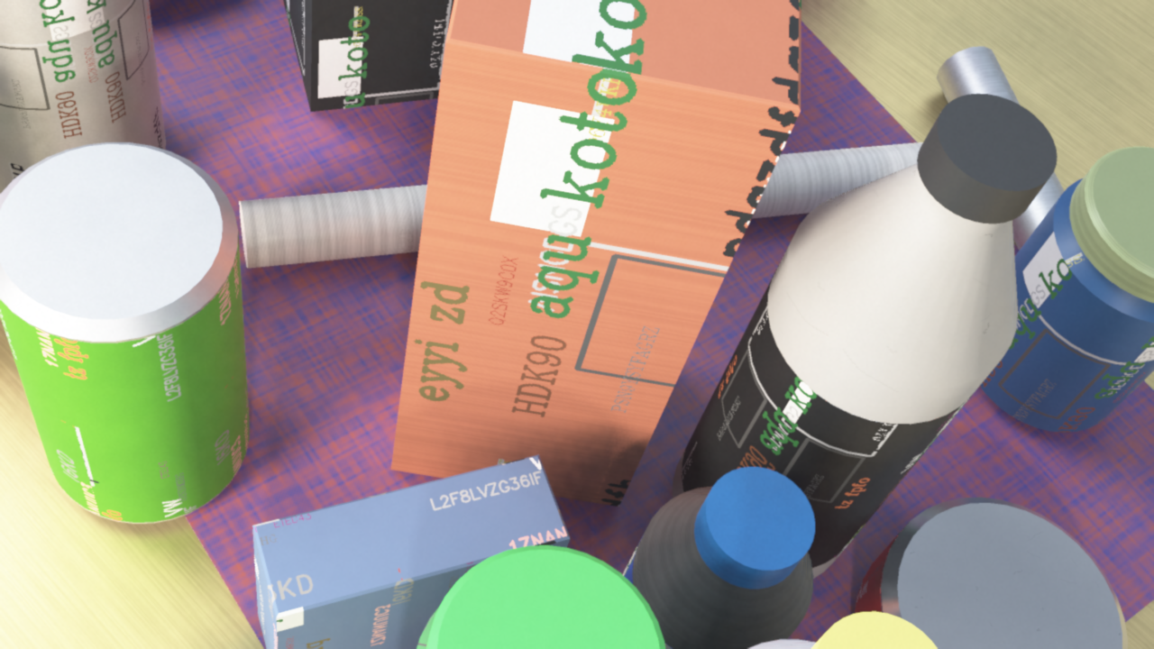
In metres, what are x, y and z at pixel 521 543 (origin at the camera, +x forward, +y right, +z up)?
(0.397, -0.016, -0.063)

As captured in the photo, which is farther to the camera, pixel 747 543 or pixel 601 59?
pixel 747 543

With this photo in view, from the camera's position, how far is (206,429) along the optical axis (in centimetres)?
42.0

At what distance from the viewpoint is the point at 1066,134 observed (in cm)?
62.8

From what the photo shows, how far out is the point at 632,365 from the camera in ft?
1.343

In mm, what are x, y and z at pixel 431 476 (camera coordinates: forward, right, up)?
(483, -51, -53)

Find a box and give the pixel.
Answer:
(583,223)

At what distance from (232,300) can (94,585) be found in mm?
121

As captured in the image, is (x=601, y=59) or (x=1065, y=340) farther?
(x=1065, y=340)

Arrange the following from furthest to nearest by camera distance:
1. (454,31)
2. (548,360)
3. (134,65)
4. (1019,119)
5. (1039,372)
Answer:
(1039,372), (134,65), (548,360), (1019,119), (454,31)

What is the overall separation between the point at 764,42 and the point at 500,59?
6.2cm

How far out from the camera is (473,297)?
0.388m

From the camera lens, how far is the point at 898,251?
35.0cm

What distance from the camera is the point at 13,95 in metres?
0.449

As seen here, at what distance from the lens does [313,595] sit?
14.92 inches

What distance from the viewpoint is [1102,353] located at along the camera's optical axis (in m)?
0.485

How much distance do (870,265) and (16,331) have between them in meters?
0.225

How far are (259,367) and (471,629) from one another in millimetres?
199

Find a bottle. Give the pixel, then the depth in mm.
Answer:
(879, 323), 358 mm
